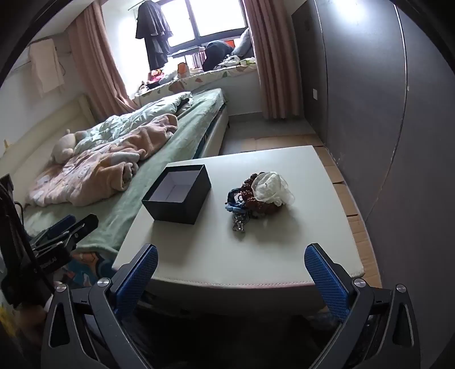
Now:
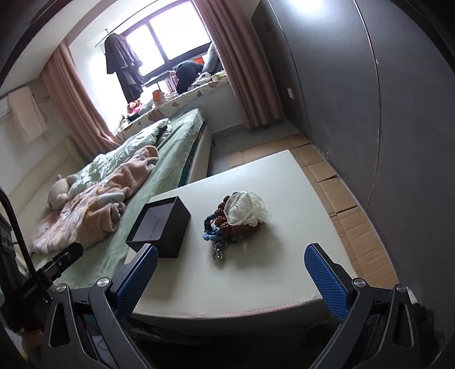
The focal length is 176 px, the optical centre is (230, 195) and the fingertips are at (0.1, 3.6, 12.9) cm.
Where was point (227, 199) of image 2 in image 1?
[255, 176]
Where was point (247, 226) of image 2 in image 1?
[271, 205]
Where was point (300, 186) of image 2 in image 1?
[321, 181]
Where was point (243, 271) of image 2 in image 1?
[262, 246]
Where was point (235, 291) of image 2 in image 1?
[253, 264]
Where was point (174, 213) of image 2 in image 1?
[199, 180]
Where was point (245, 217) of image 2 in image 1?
[273, 196]
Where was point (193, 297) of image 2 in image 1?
[208, 265]
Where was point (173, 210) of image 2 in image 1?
[198, 177]
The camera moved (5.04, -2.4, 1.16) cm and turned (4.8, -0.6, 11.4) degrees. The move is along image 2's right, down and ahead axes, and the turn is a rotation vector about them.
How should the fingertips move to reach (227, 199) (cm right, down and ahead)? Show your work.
Match in image 1: (255, 176)
Lens distortion: small
Without the rotation = (255, 176) rotated by (-4.8, 0.6, -11.4) degrees = (254, 186)
Disparity in x = 254 − 227 = 27 px
Pixels from centre = 254 − 230 = 24 px
Depth = (focal length × move right − pixels from centre × move ahead) ÷ disparity = (176 × 5.04 − 24 × 1.16) ÷ 27 = (887.04 − 27.84) ÷ 27 = 859.2 ÷ 27 = 31.8 cm
Right of the camera = (x − centre x) × depth ÷ focal length = (227 − 230) × 31.8 ÷ 176 = -0.5 cm
Down from the camera = (y − centre y) × depth ÷ focal length = (199 − 195) × 31.8 ÷ 176 = 0.7 cm
Offset = (right, down, depth) − fingertips = (-0.5, 0.7, 31.8) − (0.1, 3.6, 12.9) = (-0.6, -2.9, 18.9) cm
Between the fingers? no
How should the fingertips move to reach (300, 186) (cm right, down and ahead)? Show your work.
Match in image 1: (321, 181)
Lens distortion: too large to triangulate
Depth by eye ≈ 32.1 cm
Right of the camera ≈ 13.6 cm
Down from the camera ≈ -1.8 cm
Offset = (right, down, depth) − fingertips = (13.6, -1.8, 32.1) − (0.1, 3.6, 12.9) = (13.5, -5.4, 19.2) cm
Between the fingers? no
